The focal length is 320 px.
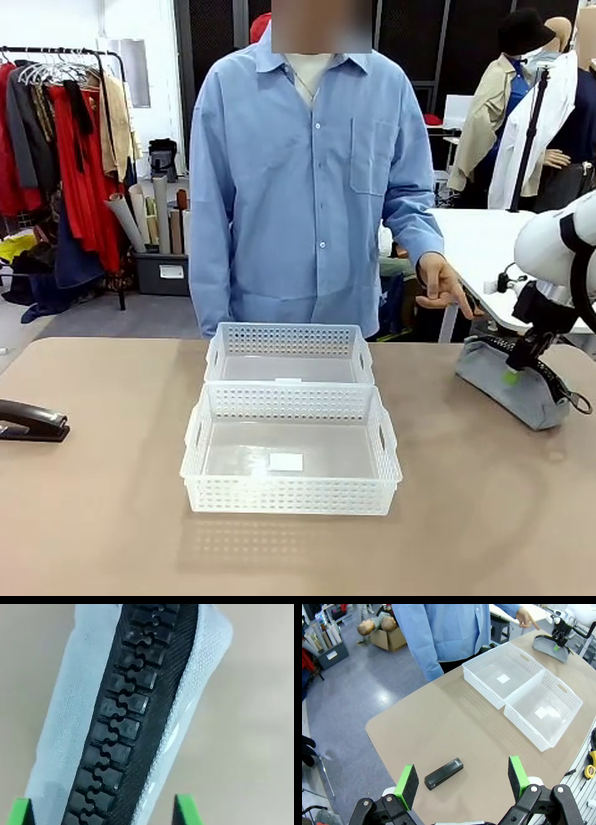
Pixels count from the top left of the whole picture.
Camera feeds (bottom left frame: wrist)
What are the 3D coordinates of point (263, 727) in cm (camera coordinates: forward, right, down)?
(19.6, 7.3, 0.8)

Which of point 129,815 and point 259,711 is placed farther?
point 259,711

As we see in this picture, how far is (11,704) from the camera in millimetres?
183

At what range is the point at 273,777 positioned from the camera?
203 mm

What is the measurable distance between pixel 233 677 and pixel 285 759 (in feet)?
0.216

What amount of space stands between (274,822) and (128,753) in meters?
0.149

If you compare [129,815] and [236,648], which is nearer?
[129,815]

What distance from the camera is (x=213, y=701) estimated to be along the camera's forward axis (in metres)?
0.191

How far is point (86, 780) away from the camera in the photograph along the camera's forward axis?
0.119 metres

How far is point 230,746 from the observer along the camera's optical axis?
7.75 inches

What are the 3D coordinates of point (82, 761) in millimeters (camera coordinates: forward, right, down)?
(120, -24, 18)

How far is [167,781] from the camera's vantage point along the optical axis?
19.8cm

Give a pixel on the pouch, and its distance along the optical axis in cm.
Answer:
(67, 729), 17.4 cm

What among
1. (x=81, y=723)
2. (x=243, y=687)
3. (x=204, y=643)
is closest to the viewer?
(x=204, y=643)

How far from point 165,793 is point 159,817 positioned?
0.68 inches

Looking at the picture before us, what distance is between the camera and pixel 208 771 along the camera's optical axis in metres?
0.199

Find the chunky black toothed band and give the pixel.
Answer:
(125, 721)

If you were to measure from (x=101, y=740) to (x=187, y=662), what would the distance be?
42 millimetres

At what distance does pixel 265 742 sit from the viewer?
19.8cm
